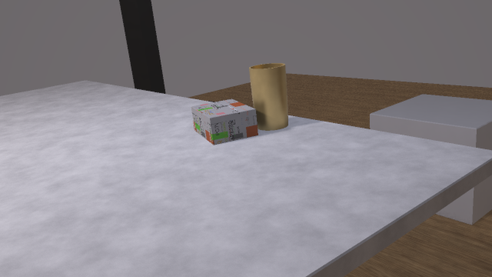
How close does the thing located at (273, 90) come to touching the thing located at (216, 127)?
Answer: 1.7 cm
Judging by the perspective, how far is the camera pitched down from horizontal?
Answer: 17 deg
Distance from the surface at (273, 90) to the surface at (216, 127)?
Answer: 15.0 cm
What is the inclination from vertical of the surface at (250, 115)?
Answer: 0 deg
